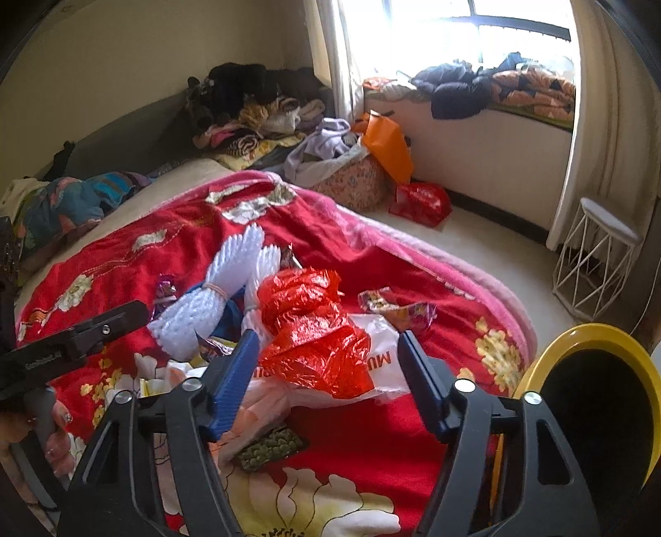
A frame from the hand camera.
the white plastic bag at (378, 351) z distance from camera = 7 inches.
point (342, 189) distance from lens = 54 inches.
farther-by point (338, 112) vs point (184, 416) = 58 inches.
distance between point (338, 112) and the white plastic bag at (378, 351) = 71 inches.
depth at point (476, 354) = 7 inches.
